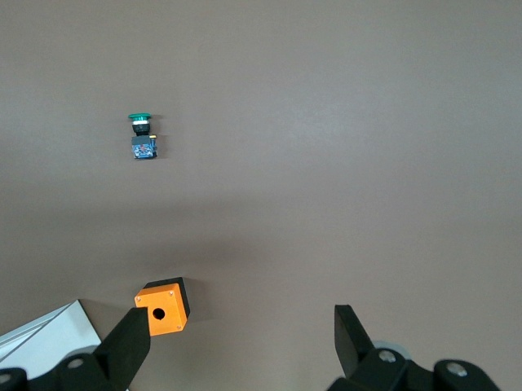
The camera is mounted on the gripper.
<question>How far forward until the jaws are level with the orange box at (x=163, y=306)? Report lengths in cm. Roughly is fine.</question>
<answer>38</answer>
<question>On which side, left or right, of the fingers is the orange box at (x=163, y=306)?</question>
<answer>left</answer>
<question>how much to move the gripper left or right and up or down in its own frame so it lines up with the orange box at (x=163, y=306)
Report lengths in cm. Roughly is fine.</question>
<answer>left 16 and down 18</answer>
